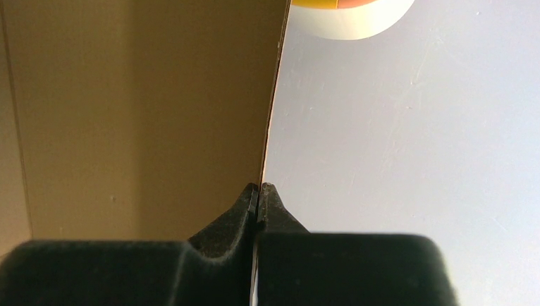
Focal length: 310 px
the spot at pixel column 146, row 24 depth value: 18.0 cm.
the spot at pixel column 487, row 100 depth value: 46.8 cm.
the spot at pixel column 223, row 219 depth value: 9.4 cm.
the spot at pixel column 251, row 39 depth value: 16.7 cm.
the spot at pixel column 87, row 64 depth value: 19.6 cm.
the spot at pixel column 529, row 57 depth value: 44.1 cm.
